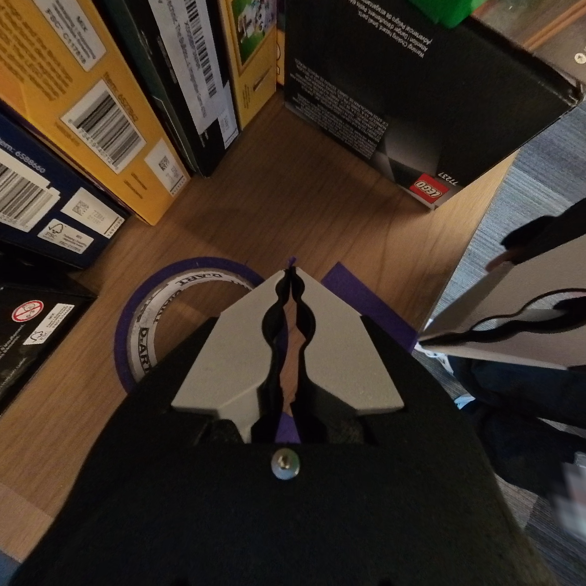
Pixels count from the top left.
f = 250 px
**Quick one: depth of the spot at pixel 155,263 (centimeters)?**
The spot at pixel 155,263 sits about 16.6 centimeters away.

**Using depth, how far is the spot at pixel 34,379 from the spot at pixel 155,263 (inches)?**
About 3.9 inches, straight-line.

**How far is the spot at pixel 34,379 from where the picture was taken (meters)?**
The camera is 0.151 meters from the spot at pixel 34,379.

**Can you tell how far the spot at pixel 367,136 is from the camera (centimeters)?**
The camera is 16.3 centimeters from the spot at pixel 367,136.

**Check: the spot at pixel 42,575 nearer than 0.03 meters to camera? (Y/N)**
N

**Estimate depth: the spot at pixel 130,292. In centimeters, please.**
Roughly 16.2 centimeters.

